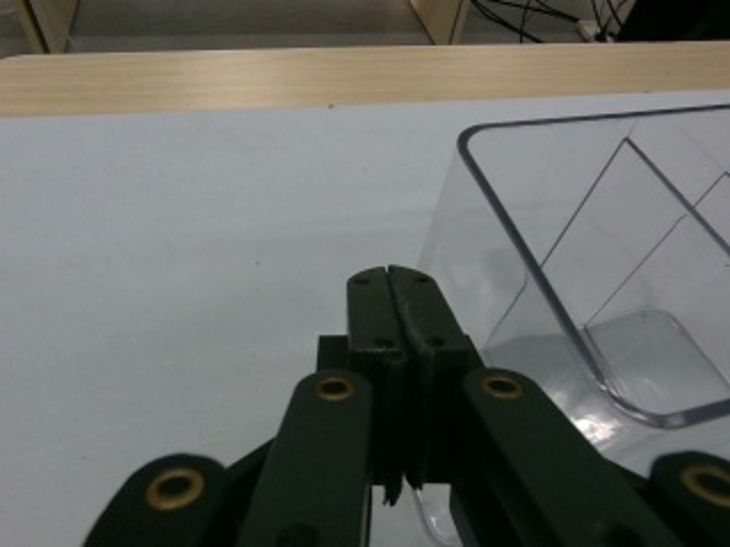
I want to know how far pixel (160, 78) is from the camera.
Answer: 30.0cm
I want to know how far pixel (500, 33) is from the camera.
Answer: 178.2cm
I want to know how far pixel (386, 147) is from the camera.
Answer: 25.2cm
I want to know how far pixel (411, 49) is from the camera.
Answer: 35.8cm
